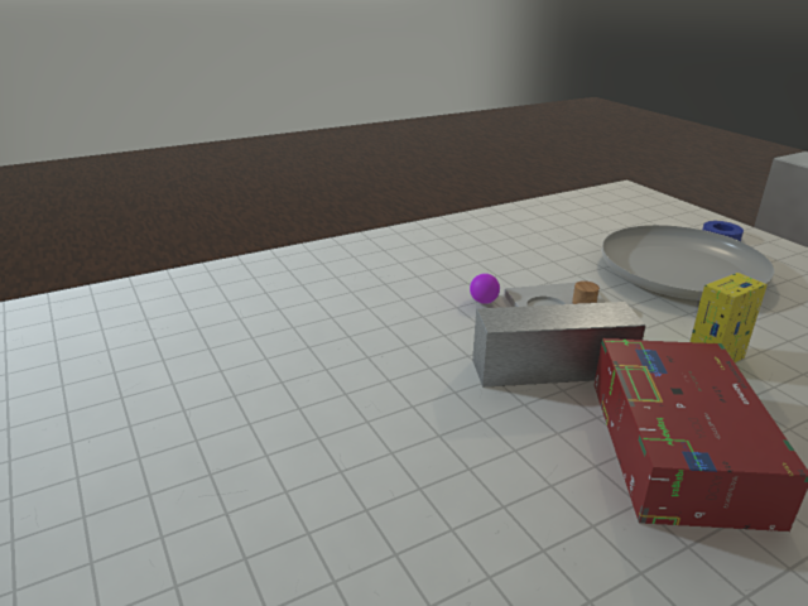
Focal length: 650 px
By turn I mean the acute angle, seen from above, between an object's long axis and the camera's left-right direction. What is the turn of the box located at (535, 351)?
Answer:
Approx. 7 deg
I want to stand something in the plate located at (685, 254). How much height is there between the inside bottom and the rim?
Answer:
Approx. 25 mm
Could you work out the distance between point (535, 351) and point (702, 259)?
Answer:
Approx. 448 mm
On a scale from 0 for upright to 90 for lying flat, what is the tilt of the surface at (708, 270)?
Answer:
Approx. 90 deg
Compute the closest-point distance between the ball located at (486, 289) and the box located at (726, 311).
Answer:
Approx. 233 mm
